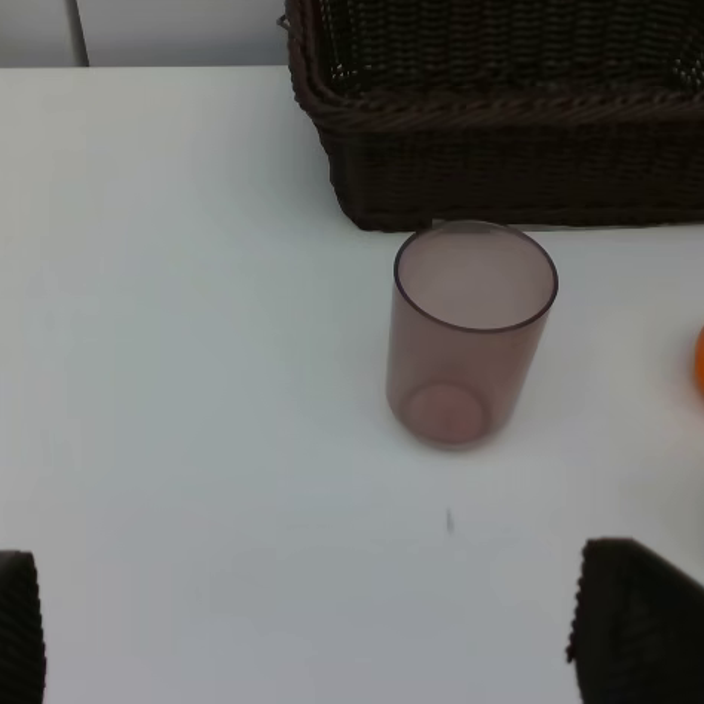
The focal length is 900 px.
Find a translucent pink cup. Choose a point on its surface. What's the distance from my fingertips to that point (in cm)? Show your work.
Where the fingertips would meet: at (309, 572), depth ≈ 12.4 cm
Translucent pink cup: at (470, 333), depth ≈ 36.3 cm
Forward = object depth - fingertip depth = 36.3 - 12.4 = 23.9 cm
Right of the fingertips ≈ 7.1 cm
Down from the fingertips ≈ -3.8 cm
Total distance = sqrt(forward^2 + right^2 + down^2) = sqrt(23.9^2 + 7.1^2 + (-3.8)^2) = 25.2 cm
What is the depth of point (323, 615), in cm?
38.3
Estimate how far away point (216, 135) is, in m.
0.60
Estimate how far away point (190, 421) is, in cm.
45.0
